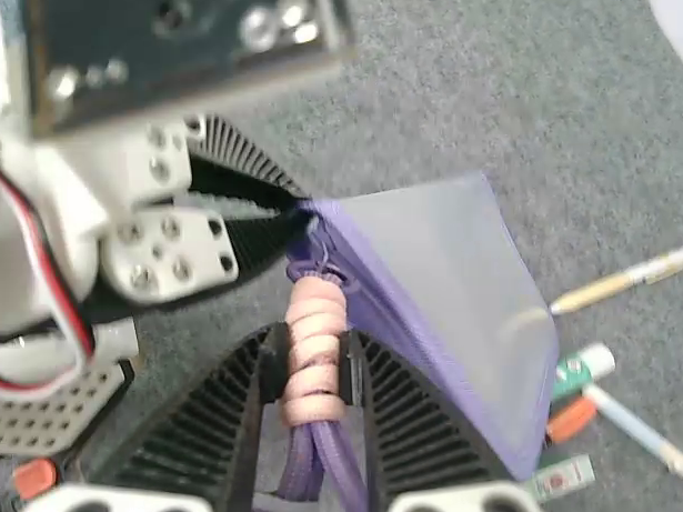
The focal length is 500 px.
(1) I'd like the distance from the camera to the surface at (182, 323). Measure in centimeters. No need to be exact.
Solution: Looks like 32 cm.
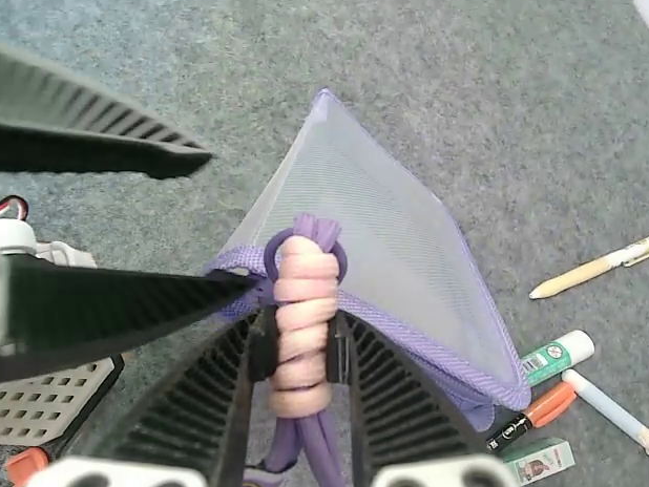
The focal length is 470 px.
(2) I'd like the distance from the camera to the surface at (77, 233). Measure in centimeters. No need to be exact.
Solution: Looks like 31 cm.
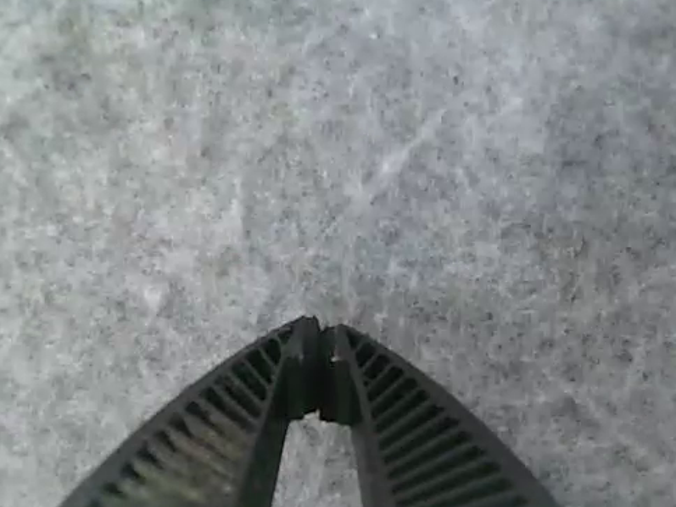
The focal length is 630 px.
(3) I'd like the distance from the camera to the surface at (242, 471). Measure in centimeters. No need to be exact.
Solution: Looks like 9 cm.
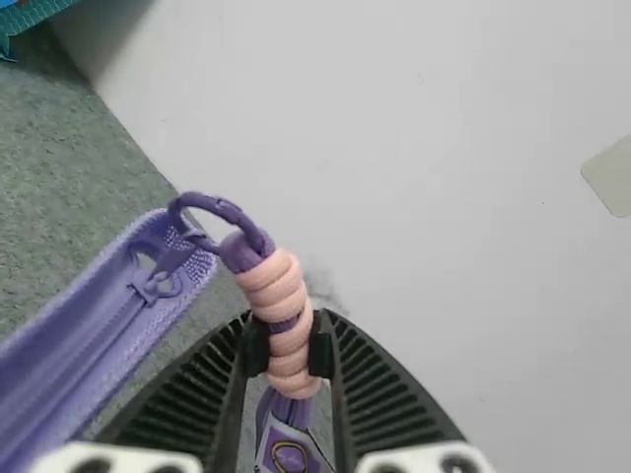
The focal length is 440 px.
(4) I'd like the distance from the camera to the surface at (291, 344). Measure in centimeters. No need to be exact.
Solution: Looks like 12 cm.
